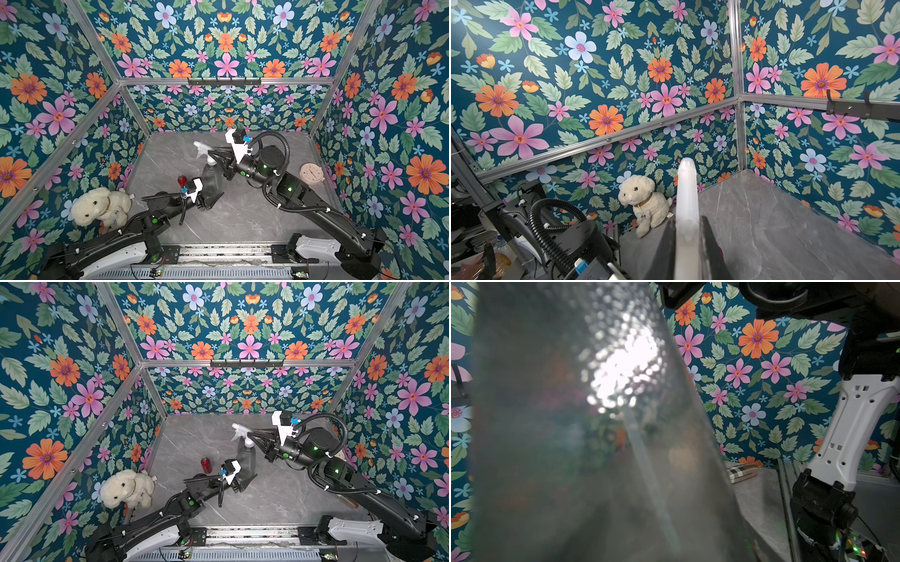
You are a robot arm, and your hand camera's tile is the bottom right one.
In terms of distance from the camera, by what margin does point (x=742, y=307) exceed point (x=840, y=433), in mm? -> 238
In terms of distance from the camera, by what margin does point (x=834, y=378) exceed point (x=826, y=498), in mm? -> 193
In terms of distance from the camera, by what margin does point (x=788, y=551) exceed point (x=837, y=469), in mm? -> 74
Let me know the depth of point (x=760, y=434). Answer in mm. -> 621
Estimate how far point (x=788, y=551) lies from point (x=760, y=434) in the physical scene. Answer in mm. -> 368
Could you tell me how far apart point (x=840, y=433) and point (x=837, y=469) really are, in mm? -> 61
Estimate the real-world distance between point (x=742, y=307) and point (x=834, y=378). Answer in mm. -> 354
